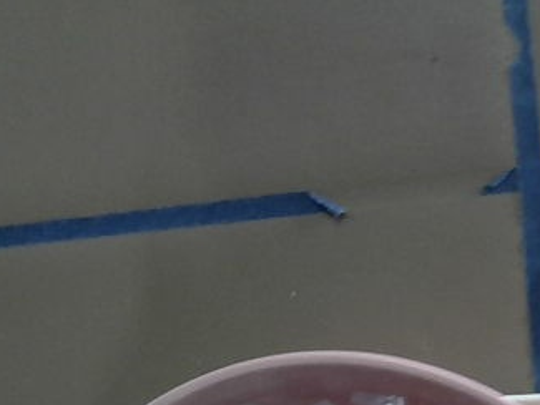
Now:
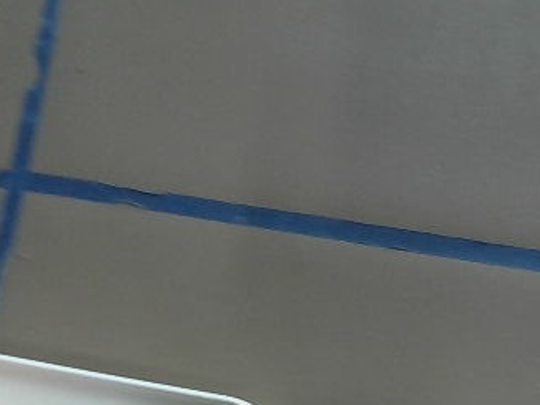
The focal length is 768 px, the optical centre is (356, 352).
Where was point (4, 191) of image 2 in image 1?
[519, 195]
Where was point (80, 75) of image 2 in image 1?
out of view
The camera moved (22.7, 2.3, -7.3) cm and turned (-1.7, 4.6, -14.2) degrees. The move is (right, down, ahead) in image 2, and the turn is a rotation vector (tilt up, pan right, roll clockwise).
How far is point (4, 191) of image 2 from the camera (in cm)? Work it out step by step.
Same point in image 1: (519, 195)
Lens distortion: small
Corrected for the turn = (519, 195) rotated by (1.7, -4.6, 14.2) degrees = (493, 211)
Disparity in x = 493 − 4 = 489 px
Pixels from centre = 493 − 356 = 137 px
Depth = (focal length × move right − pixels from centre × move ahead) ÷ disparity = (768 × 22.7 − 137 × (-7.3)) ÷ 489 = (17433.6 − (-1000.1)) ÷ 489 = 18433.7 ÷ 489 = 37.7 cm
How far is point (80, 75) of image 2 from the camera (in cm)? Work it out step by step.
Same point in image 1: out of view, so can't triangulate
Depth ≈ 37.5 cm
